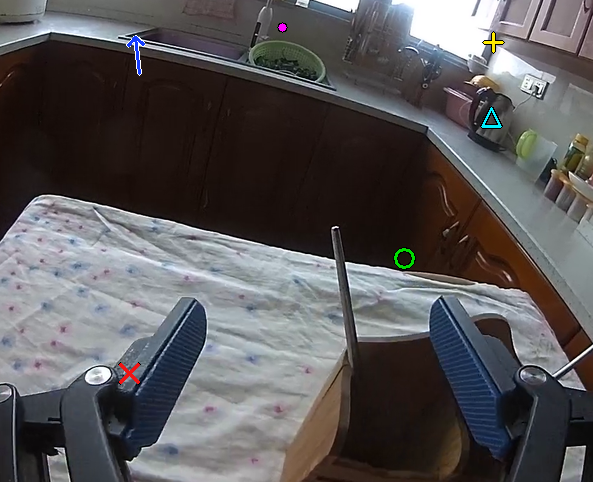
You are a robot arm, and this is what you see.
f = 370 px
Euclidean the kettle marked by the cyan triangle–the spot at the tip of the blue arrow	1.39 metres.
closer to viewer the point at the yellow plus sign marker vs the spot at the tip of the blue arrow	The spot at the tip of the blue arrow.
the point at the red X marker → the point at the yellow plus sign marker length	2.26 metres.
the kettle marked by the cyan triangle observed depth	1.26 metres.
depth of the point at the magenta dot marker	1.47 metres.
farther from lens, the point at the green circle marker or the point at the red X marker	The point at the green circle marker.
